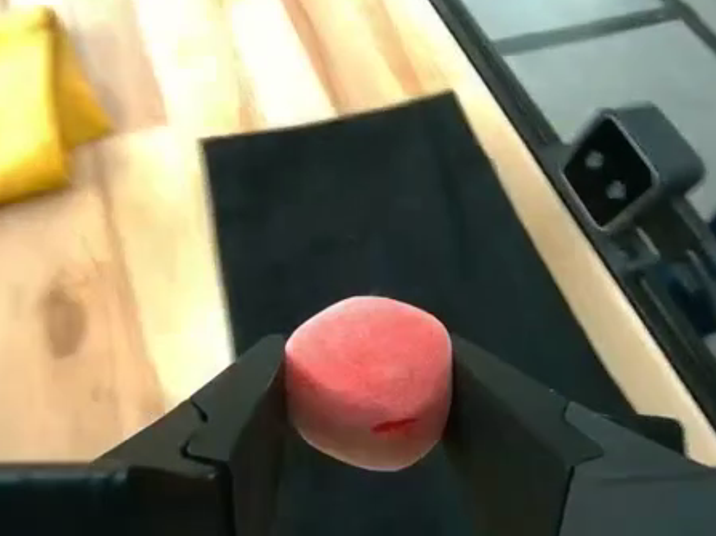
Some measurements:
Q1. Depth to the surface at [229, 36], please. Report lengths in inches.
A1. Roughly 12.7 in from the viewpoint.

Q2. Would you say the surface at [393, 116] or the surface at [141, 23] is farther from the camera?
A2. It's the surface at [141, 23].

Q3. The surface at [333, 151] closer than 5.8 in to the lens?
A3. Nope

Q4. Find the depth of the surface at [414, 20]. Report lengths in inches.
A4. 13.7 in, roughly.

Q5. What's the depth to the surface at [369, 117]? Report lengths in inches.
A5. Roughly 10.9 in.

Q6. How far away does the surface at [144, 72] sit from the point where this was shot? Report lengths in inches.
A6. Depth: 11.8 in.

Q7. how far is the surface at [141, 23] from the surface at [369, 117] in real life
Report lengths in inches.
A7. About 6.6 in, straight-line.

Q8. How far does the surface at [333, 151] sit from the surface at [229, 36]? Report lengths in inches.
A8. About 4.8 in.

